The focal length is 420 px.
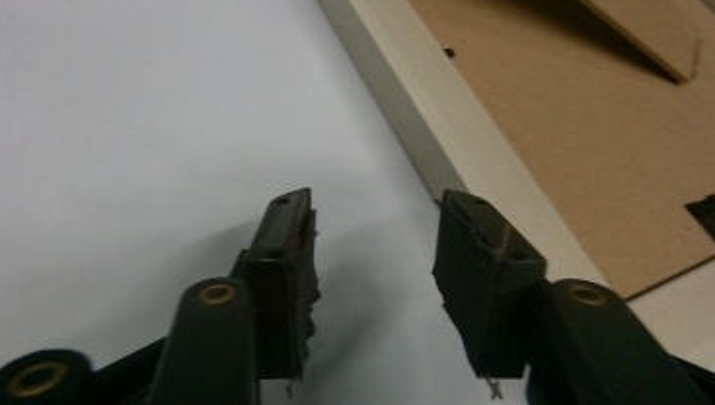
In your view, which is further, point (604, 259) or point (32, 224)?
point (604, 259)

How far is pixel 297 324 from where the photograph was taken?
77mm

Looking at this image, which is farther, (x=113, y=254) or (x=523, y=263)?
(x=113, y=254)

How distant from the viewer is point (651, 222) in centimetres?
17.8

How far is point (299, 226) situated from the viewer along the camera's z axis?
0.278 feet

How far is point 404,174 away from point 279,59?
0.07 m

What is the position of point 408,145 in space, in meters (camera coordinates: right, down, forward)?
(0.019, -0.022, 0.163)

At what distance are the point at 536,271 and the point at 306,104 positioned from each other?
0.365 feet

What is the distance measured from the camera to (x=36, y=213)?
11.9 centimetres

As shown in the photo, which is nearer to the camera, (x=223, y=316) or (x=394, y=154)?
(x=223, y=316)

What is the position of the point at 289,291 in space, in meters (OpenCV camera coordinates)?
(-0.012, 0.016, 0.074)

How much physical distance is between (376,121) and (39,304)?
125mm

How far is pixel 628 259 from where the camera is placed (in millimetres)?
165

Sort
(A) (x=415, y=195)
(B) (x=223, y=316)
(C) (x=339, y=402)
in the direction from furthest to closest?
(A) (x=415, y=195) > (C) (x=339, y=402) > (B) (x=223, y=316)

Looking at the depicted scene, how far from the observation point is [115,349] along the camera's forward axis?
0.09m

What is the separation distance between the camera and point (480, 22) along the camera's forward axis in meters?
0.21

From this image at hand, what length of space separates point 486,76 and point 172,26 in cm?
13.5

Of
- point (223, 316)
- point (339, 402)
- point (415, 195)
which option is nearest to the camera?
point (223, 316)

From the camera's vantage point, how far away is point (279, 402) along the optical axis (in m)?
0.10

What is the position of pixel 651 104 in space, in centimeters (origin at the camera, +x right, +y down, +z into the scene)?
(14.5, -4.8, 21.6)

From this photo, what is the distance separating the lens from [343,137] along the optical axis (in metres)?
0.16

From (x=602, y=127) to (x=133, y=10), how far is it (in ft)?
0.69

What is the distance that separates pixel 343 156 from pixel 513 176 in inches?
2.55
